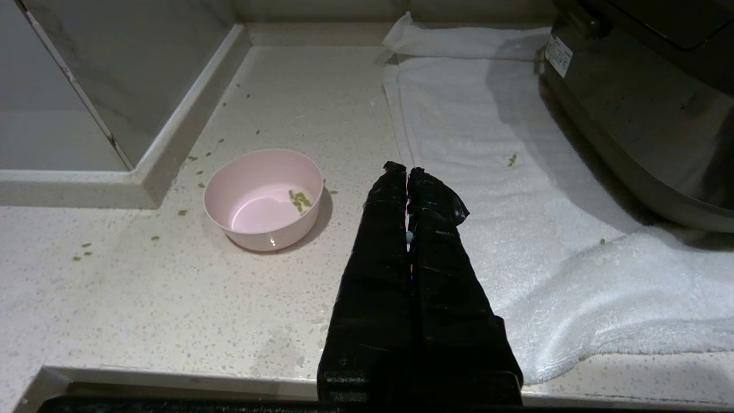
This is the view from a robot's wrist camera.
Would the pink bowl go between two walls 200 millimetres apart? Yes
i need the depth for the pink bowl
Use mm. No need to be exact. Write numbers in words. Four hundred twenty millimetres
